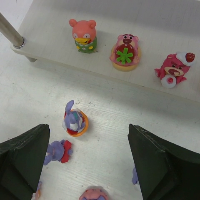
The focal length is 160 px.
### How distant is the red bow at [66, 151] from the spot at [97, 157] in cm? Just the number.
6.2

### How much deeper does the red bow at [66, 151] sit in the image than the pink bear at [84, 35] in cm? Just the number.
5.0

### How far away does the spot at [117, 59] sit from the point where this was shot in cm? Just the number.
25.6

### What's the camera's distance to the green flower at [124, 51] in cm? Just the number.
24.6

